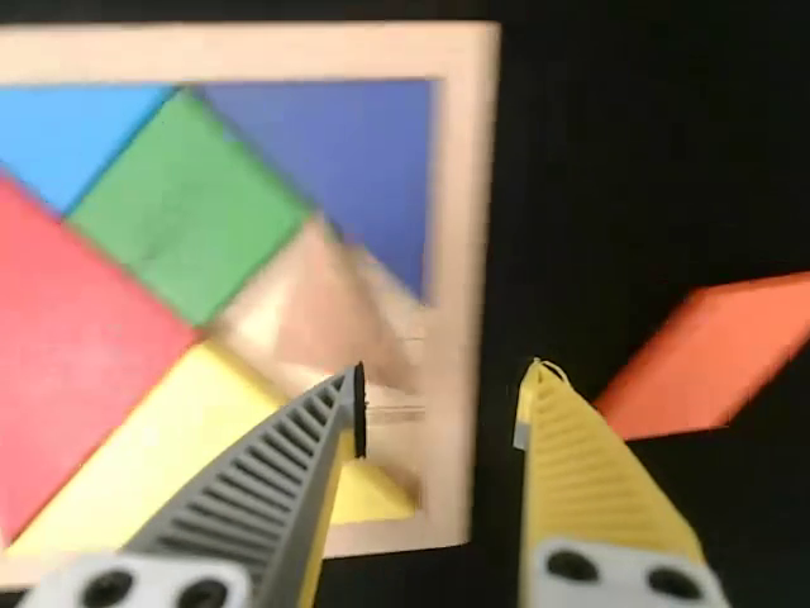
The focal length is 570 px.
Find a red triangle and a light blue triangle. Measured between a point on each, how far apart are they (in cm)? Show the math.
Red triangle: pixel (77, 355), depth ≈ 13.1 cm
Light blue triangle: pixel (63, 127), depth ≈ 11.8 cm
Gap in the image plane ≈ 4.8 cm
Depth gap = 13.1 - 11.8 = 1.3 cm
Total distance = sqrt(gap in the image plane^2 + depth gap^2) = sqrt(4.8^2 + 1.3^2) = 5.0 cm
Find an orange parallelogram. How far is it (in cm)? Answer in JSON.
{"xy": [704, 355], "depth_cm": 14.4}
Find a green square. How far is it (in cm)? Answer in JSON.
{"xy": [190, 208], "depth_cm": 12.4}
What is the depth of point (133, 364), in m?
0.132
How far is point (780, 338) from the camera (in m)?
0.144
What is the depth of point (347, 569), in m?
0.153
